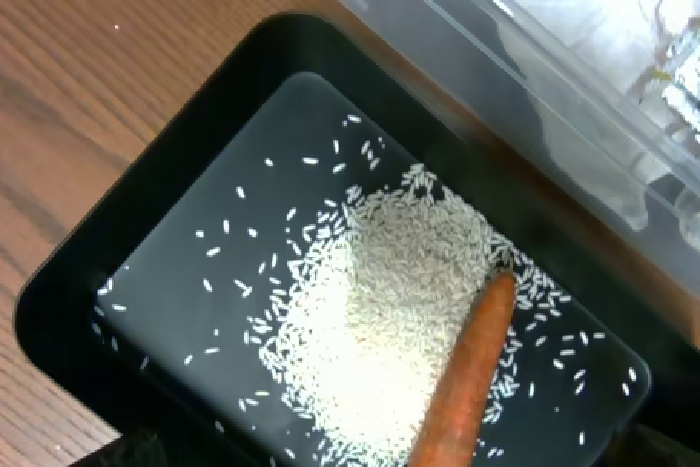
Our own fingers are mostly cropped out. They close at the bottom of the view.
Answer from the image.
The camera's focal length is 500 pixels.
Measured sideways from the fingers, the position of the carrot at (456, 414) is 0.03 m right.
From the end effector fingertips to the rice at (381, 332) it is 0.15 m.
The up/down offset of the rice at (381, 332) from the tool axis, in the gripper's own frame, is 0.06 m down.
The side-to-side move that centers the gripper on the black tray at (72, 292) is 0.14 m left.
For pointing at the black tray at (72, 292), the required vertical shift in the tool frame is down.
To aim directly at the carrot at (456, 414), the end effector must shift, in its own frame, down.
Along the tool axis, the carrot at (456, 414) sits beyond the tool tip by 0.11 m.
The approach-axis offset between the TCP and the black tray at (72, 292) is 0.13 m.
